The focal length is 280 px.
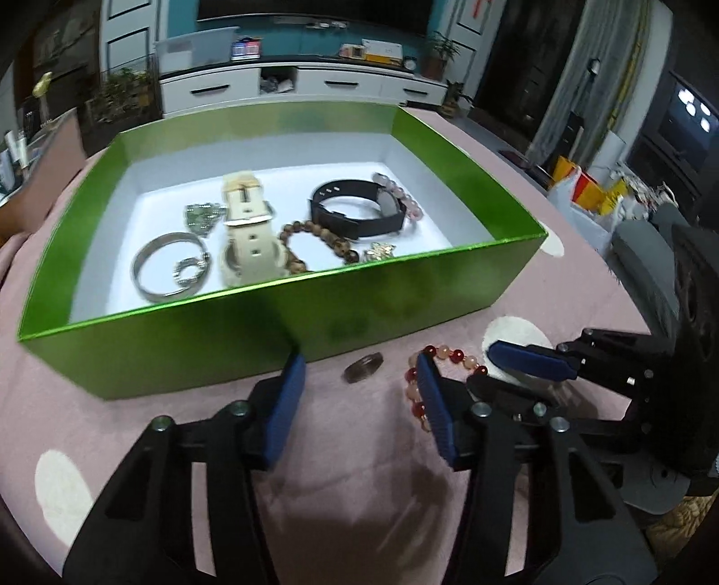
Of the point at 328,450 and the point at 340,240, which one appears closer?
the point at 328,450

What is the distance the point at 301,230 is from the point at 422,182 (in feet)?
0.393

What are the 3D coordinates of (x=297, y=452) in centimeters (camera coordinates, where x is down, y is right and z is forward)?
(7.9, -3.0, 11.2)

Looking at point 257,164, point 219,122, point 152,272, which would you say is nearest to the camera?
point 152,272

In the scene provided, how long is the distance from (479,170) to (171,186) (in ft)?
0.891

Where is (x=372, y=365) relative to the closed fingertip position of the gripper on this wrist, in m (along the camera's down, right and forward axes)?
(0.008, 0.007, 0.013)

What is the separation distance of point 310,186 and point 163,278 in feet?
0.492

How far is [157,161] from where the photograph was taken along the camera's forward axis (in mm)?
185

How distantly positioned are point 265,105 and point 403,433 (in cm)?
26.4

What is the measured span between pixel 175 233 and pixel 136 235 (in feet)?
0.151

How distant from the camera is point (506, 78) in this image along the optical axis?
184.5 cm

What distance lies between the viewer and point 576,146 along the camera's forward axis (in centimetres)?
130.3

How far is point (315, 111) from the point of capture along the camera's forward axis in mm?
218

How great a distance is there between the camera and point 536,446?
60 mm

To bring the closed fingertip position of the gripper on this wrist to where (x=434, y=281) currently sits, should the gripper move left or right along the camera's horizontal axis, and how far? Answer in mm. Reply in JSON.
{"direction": "right", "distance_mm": 33}

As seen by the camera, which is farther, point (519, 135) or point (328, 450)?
point (519, 135)

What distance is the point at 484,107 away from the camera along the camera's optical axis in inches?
87.12

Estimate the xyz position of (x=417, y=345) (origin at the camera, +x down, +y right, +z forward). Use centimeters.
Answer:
(3.6, 3.4, 16.0)

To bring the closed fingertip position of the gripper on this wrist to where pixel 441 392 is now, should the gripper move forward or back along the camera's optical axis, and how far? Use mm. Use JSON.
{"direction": "back", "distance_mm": 42}

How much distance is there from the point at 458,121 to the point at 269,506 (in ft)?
8.998

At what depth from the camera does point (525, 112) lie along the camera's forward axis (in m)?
1.870

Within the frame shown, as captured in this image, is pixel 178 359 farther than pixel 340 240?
No

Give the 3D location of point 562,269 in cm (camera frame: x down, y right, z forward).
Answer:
(-1.8, 22.4, 24.5)

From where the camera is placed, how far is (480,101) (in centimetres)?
220.4

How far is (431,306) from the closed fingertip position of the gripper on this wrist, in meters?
0.046

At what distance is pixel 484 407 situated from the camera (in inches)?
2.95

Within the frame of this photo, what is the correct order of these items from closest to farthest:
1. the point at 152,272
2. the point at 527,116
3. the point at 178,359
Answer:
the point at 178,359 < the point at 152,272 < the point at 527,116
